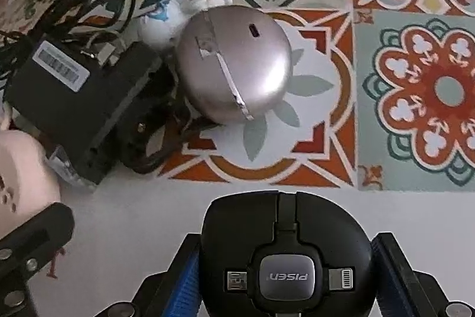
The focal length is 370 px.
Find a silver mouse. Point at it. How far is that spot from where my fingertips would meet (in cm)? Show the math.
Where the fingertips would meet: at (291, 248), depth ~ 12.9 cm
Silver mouse: at (232, 54), depth ~ 14.6 cm
Forward = object depth - fingertip depth = 14.6 - 12.9 = 1.7 cm
Right of the fingertips ~ -2.4 cm
Down from the fingertips ~ -7.5 cm
Distance = sqrt(forward**2 + right**2 + down**2) = sqrt(1.7**2 + (-2.4)**2 + (-7.5)**2) = 8.1 cm
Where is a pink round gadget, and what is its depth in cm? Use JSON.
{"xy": [6, 185], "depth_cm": 12.8}
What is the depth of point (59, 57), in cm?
15.1
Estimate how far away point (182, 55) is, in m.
0.151
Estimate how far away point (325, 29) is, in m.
0.183
